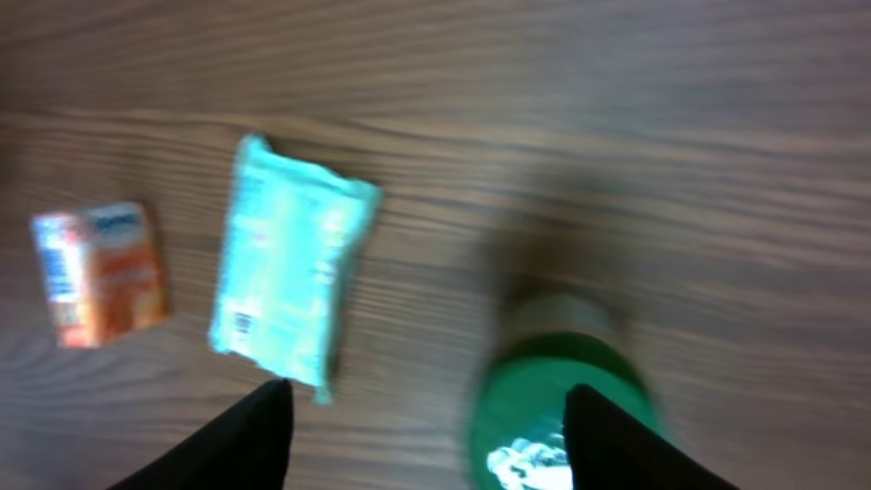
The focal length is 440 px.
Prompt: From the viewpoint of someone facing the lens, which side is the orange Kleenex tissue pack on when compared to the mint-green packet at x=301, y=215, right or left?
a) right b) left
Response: a

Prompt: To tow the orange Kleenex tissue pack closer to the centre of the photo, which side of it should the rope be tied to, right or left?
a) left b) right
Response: b

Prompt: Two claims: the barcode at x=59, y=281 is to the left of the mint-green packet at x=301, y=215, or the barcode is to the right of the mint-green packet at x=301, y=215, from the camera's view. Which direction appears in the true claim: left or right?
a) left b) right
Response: a

